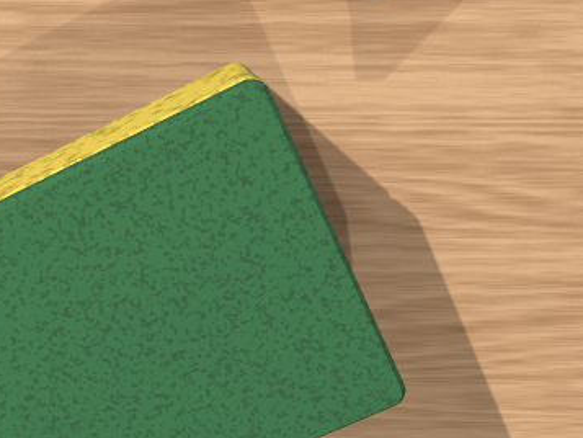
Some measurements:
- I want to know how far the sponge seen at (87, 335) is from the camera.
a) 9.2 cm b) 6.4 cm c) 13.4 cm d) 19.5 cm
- c) 13.4 cm
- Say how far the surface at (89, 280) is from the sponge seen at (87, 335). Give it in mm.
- 11 mm
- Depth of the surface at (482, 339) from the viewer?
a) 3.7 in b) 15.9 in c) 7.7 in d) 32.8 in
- c) 7.7 in
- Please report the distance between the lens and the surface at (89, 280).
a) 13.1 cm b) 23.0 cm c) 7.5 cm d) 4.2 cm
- a) 13.1 cm
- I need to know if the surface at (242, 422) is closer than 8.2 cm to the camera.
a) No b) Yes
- a) No
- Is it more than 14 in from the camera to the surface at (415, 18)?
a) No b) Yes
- a) No
